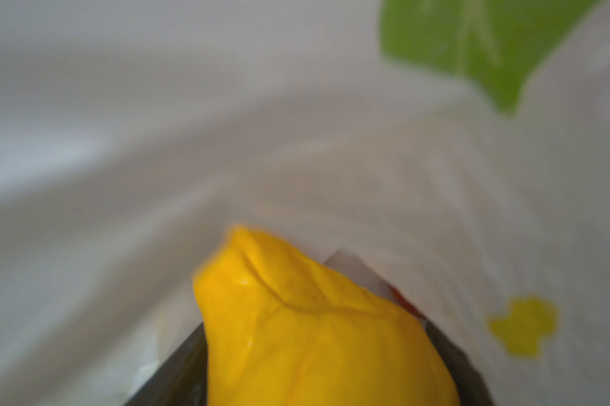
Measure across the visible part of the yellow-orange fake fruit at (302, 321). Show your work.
True size ≈ 5.4 cm
Endpoints: (204, 321), (417, 321)
Apparent size = 417 − 204 = 213 px
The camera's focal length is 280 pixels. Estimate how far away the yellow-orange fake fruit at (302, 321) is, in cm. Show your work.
Depth = focal length × true size / apparent size = 280 × 5.4 / 213 = 7.1 cm
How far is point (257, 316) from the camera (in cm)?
6.7
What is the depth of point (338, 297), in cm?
6.9
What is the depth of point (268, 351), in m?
0.062
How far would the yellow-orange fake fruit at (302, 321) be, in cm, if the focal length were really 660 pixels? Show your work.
Depth = focal length × true size / apparent size = 660 × 5.4 / 213 = 16.7 cm
